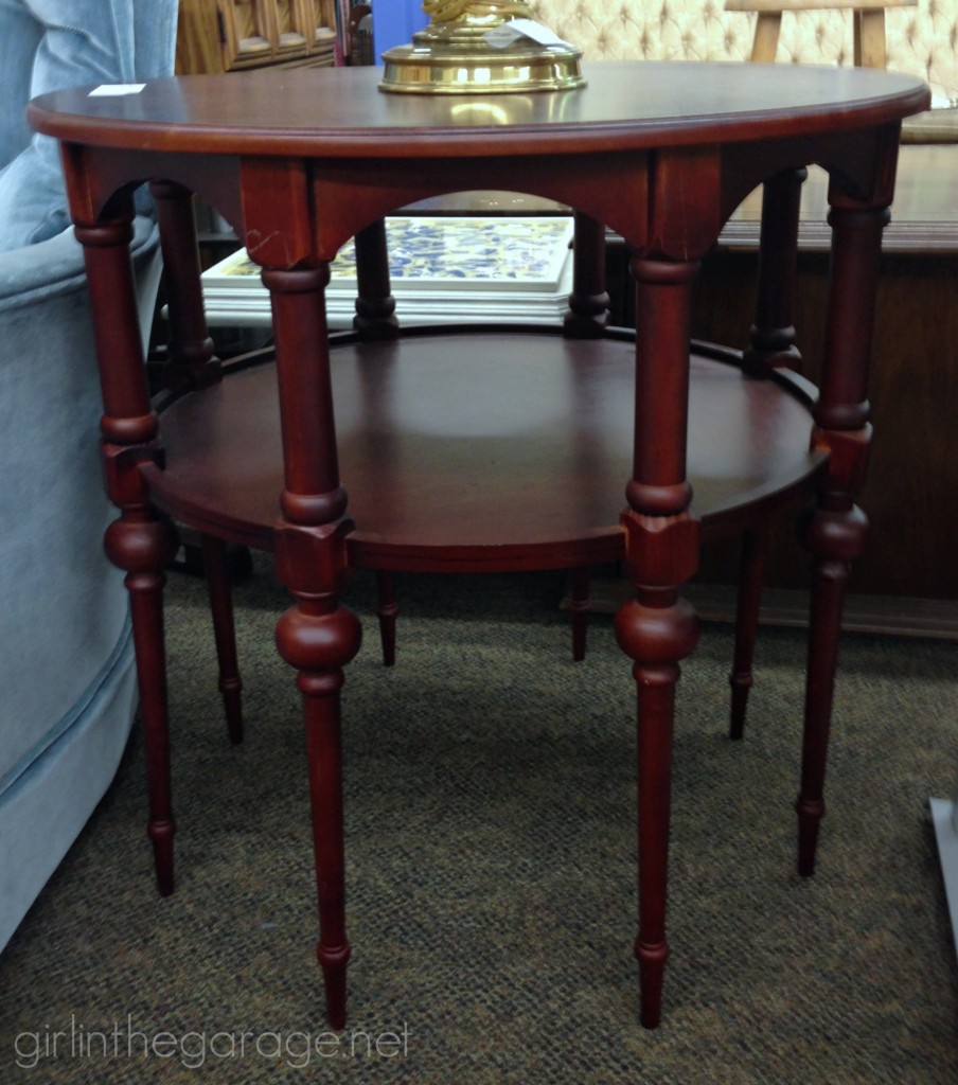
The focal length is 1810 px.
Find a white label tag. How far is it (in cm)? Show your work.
Pixel: (522, 32)
Edges: (485, 33), (573, 47)
Size in the image = √((573 − 485)² + (47 − 33)²) = 89 px
Physical size ≈ 6.8 cm
Depth = focal length × physical size ÷ size in the image = 1810 × 6.8 ÷ 89 = 138.3 cm
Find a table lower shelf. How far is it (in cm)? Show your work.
Pixel: (485, 446)
Edges: (148, 467), (805, 436)
Size in the image = √((805 − 148)² + (467 − 436)²) = 658 px
Physical size ≈ 53.6 cm
Depth = focal length × physical size ÷ size in the image = 1810 × 53.6 ÷ 658 = 147.4 cm
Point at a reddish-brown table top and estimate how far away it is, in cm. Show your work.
Pixel: (479, 120)
Edges: (36, 126), (927, 100)
Size in the image = √((927 − 36)² + (126 − 100)²) = 891 px
Physical size ≈ 61.2 cm
Depth = focal length × physical size ÷ size in the image = 1810 × 61.2 ÷ 891 = 124.3 cm
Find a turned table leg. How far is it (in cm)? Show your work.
Pixel: (658, 579)
Edges: (653, 1024), (664, 264)
Size in the image = √((664 − 653)² + (1024 − 264)²) = 760 px
Physical size ≈ 53.4 cm
Depth = focal length × physical size ÷ size in the image = 1810 × 53.4 ÷ 760 = 127.2 cm
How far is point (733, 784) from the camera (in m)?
1.739
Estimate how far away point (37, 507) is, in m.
1.473
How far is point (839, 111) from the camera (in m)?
1.208
